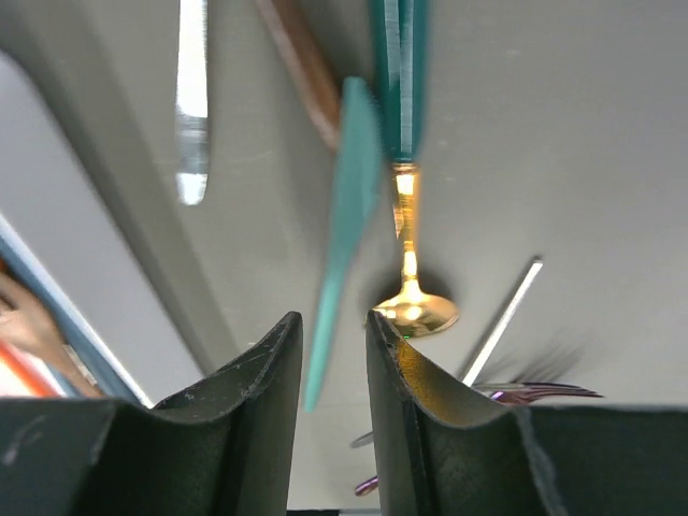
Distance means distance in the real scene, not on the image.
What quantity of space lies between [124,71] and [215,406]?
10.0 cm

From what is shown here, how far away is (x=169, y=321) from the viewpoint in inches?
7.49

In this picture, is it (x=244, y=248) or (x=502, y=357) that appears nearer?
(x=244, y=248)

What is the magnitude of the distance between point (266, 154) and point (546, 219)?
0.101m

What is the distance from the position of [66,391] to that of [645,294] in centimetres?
28.7

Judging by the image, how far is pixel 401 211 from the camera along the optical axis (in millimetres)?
140

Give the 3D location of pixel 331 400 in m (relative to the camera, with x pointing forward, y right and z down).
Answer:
(0.238, -0.007, 0.079)

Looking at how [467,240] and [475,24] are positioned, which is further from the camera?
[467,240]

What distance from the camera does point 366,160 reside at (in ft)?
0.410

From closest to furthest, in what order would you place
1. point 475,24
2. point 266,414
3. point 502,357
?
point 266,414 → point 475,24 → point 502,357

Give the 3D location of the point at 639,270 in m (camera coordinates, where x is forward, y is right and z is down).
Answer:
(0.167, 0.119, 0.003)

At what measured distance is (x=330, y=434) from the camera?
0.881ft

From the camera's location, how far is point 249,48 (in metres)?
0.114

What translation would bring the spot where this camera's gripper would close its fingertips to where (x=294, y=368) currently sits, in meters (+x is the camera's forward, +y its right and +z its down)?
(-0.036, -0.010, 0.008)

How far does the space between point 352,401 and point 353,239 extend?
0.126m

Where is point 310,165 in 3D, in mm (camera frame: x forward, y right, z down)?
(137, -11, -31)

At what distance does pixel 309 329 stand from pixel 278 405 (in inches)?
4.26

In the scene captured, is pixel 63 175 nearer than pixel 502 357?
Yes

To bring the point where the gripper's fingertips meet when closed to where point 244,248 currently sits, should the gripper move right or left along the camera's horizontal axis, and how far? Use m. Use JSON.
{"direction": "left", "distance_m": 0.034}

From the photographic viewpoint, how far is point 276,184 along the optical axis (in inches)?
5.60

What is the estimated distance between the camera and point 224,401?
7.3cm

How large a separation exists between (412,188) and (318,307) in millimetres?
76

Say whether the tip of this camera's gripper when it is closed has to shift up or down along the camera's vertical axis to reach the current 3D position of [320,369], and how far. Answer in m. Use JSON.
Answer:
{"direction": "down", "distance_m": 0.034}

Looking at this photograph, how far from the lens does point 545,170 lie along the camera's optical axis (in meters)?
0.137

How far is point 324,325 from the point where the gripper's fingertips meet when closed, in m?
0.038

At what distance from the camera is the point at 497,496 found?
3.7cm

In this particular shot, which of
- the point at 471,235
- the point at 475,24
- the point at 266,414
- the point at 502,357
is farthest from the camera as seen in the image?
the point at 502,357
